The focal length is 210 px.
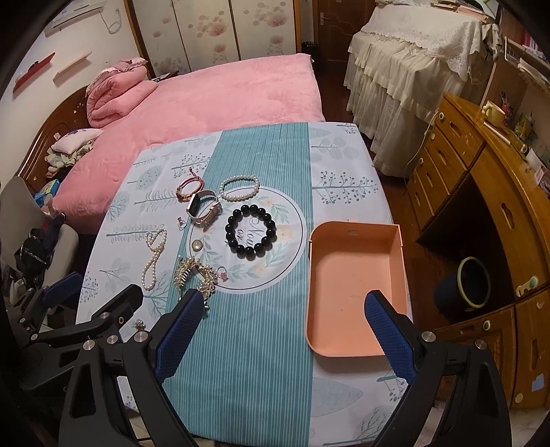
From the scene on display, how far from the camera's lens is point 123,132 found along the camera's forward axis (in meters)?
0.958

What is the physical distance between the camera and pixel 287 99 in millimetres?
828

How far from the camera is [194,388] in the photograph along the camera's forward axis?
0.224 metres

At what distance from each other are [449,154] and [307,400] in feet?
3.211

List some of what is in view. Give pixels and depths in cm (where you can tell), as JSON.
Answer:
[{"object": "empty pink tray", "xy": [355, 289], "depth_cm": 28.4}, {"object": "draped cabinet", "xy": [413, 68]}, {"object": "black bead bracelet", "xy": [250, 231]}, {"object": "dark bin", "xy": [464, 285]}]

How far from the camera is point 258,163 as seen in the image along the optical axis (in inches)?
16.88

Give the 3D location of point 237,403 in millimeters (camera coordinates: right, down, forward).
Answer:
(-63, 224, 215)

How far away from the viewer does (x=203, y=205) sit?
0.384 meters

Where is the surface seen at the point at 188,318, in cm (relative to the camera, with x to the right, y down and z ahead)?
(-4.7, 4.0, 9.2)

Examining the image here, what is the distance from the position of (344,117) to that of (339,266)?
1.812m

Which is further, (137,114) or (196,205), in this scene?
(137,114)

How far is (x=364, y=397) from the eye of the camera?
8.12 inches

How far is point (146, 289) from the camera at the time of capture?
11.95 inches

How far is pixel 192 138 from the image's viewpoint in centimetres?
51.8

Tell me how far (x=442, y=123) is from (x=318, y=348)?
39.58 inches

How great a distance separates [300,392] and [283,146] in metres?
0.469

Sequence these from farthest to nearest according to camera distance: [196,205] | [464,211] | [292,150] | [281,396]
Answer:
[464,211], [292,150], [196,205], [281,396]

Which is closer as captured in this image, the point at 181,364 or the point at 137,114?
the point at 181,364
